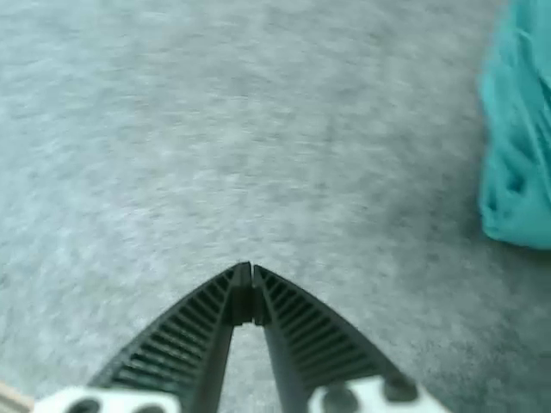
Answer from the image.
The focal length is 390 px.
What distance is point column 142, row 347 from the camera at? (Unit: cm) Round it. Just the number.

9

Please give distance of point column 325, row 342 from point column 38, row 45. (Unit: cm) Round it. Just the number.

33

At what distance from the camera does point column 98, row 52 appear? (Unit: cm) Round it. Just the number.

29

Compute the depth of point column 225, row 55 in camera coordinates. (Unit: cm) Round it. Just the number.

26

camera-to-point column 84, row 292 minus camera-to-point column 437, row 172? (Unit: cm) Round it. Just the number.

5

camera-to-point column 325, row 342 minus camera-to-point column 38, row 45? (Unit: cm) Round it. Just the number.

-21

